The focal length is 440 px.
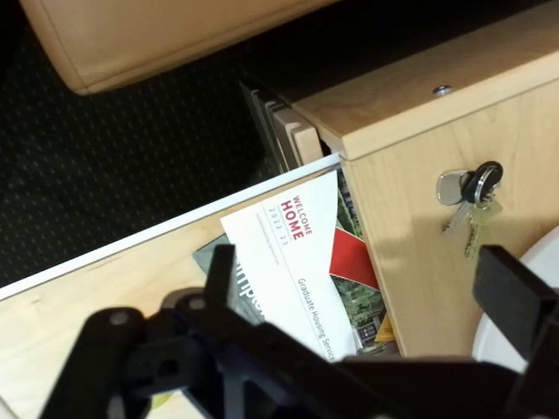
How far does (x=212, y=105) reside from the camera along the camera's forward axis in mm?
1009

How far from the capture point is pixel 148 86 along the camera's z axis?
97.4 centimetres

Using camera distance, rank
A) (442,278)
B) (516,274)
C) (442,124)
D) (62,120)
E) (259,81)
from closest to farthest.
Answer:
(516,274) < (442,124) < (442,278) < (259,81) < (62,120)

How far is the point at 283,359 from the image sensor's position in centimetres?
8.7

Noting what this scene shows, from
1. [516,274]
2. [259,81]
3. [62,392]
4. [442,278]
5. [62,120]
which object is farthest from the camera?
[62,120]

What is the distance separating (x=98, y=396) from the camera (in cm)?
8.3

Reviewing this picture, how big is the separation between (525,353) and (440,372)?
0.056 m

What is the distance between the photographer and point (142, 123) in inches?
39.44

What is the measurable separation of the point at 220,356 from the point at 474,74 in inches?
11.98

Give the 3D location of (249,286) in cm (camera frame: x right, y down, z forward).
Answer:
(-2.5, 6.4, 36.6)

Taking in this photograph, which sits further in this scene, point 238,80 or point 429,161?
point 238,80

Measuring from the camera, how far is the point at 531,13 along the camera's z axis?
42.3 cm

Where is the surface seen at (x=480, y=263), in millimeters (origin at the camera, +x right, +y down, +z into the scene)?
(72, 19, 158)

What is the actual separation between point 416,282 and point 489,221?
7.2 cm

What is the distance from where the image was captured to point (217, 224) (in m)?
0.346

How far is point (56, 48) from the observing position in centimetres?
29.9

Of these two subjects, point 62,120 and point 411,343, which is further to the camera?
point 62,120

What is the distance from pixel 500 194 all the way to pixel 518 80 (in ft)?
0.273

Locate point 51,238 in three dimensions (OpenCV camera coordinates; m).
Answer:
(-0.553, 0.071, 1.069)

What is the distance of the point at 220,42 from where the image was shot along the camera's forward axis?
1.027ft

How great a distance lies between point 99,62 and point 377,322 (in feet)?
1.018

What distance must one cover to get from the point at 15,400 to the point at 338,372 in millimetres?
401

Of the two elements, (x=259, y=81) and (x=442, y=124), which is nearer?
(x=442, y=124)
